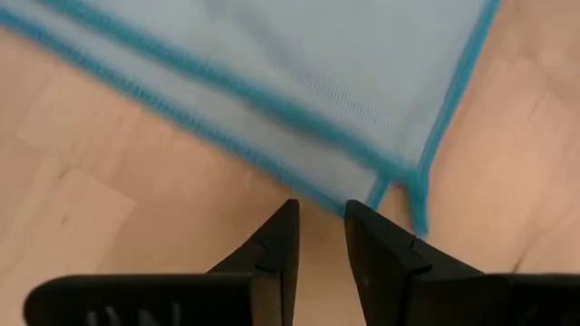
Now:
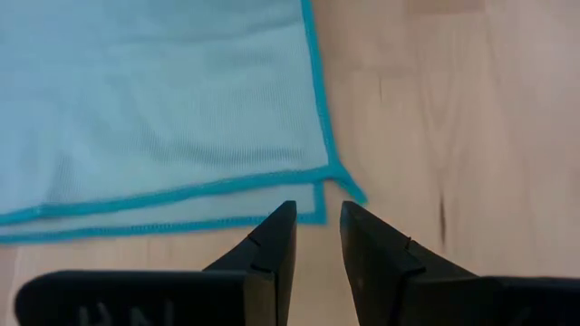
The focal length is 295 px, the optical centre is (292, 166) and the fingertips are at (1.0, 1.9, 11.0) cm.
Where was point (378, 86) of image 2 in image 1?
[532, 100]
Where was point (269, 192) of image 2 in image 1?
[323, 147]
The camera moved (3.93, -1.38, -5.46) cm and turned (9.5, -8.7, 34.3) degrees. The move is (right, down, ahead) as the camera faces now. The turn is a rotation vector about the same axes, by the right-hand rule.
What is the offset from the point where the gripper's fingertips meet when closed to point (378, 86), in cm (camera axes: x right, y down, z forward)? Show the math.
In image 1: (532, 100)
Lens distortion: small
Without the rotation = (532, 100) rotated by (-9.5, 8.7, -34.3) degrees = (521, -1)
Parallax in x = 521 − 378 = 143 px
Pixels from centre = 521 − 292 = 229 px
Depth = (focal length × move right − pixels from centre × move ahead) / parallax = (295 × 3.93 − 229 × (-5.46)) / 143 = (1159.35 − (-1250.34)) / 143 = 2409.69 / 143 = 16.9 cm
Right of the camera = (x − centre x) × depth / focal length = (378 − 292) × 16.9 / 295 = 4.9 cm
Down from the camera = (y − centre y) × depth / focal length = (86 − 166) × 16.9 / 295 = -4.6 cm
Offset = (right, down, depth) − fingertips = (4.9, -4.6, 16.9) − (1.0, 1.9, 11.0) = (3.9, -6.5, 5.9) cm
Between the fingers? no
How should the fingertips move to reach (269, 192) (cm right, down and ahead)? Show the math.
In image 1: (323, 147)
Lens distortion: small
Without the rotation = (323, 147) rotated by (-9.5, 8.7, -34.3) degrees = (364, 166)
Parallax in x = 364 − 269 = 95 px
Pixels from centre = 364 − 292 = 72 px
Depth = (focal length × move right − pixels from centre × move ahead) / parallax = (295 × 3.93 − 72 × (-5.46)) / 95 = (1159.35 − (-393.12)) / 95 = 1552.47 / 95 = 16.3 cm
Right of the camera = (x − centre x) × depth / focal length = (269 − 292) × 16.3 / 295 = -1.3 cm
Down from the camera = (y − centre y) × depth / focal length = (192 − 166) × 16.3 / 295 = 1.4 cm
Offset = (right, down, depth) − fingertips = (-1.3, 1.4, 16.3) − (1.0, 1.9, 11.0) = (-2.3, -0.5, 5.3) cm
Between the fingers? no
